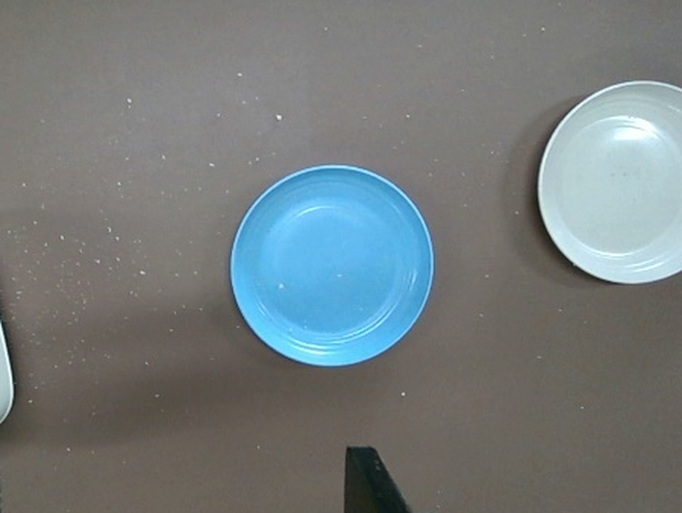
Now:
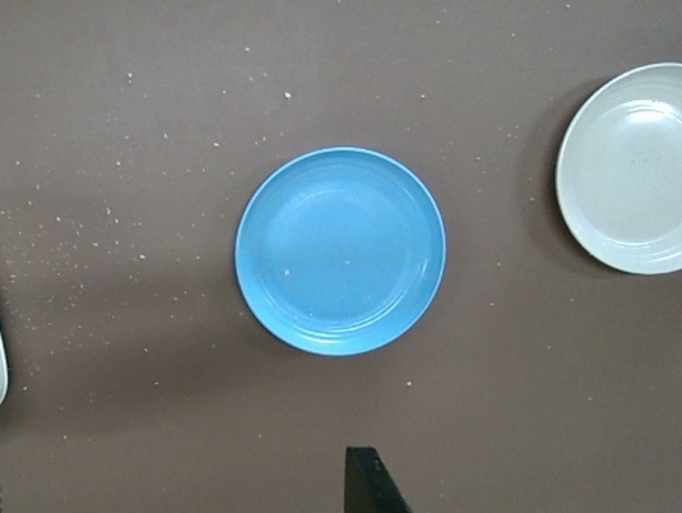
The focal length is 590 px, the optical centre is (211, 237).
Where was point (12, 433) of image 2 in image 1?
[18, 445]
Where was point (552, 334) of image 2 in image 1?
[542, 344]
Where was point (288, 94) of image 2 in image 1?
[279, 116]
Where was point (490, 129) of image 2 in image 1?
[473, 146]
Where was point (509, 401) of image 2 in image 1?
[503, 410]
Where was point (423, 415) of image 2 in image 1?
[418, 425]
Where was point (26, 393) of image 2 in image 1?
[31, 406]
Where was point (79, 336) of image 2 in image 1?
[82, 350]
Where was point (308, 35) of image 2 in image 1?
[297, 60]
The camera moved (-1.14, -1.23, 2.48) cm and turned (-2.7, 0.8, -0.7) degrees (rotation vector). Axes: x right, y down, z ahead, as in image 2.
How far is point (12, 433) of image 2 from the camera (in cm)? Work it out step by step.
Match in image 1: (18, 445)
Lens distortion: small
Corrected for the turn = (18, 445) rotated by (2.7, -0.8, 0.7) degrees = (10, 413)
Shift in y = 413 - 433 = -20 px
Pixels from centre = 413 - 237 = 176 px
Depth = (focal length · move down - pixels from centre · move ahead) / shift = (590 · (-1.23) - 176 · 2.48) / (-20) = (-725.7 - 436.48) / (-20) = -1162.18 / (-20) = 58.1 cm
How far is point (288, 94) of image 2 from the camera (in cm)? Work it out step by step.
Match in image 1: (279, 116)
Lens distortion: small
Corrected for the turn = (279, 116) rotated by (2.7, -0.8, 0.7) degrees = (273, 88)
Shift in x = 273 - 288 = -15 px
Pixels from centre = 273 - 211 = 62 px
Depth = (focal length · move right - pixels from centre · move ahead) / shift = (590 · (-1.14) - 62 · 2.48) / (-15) = (-672.6 - 153.76) / (-15) = -826.36 / (-15) = 55.1 cm
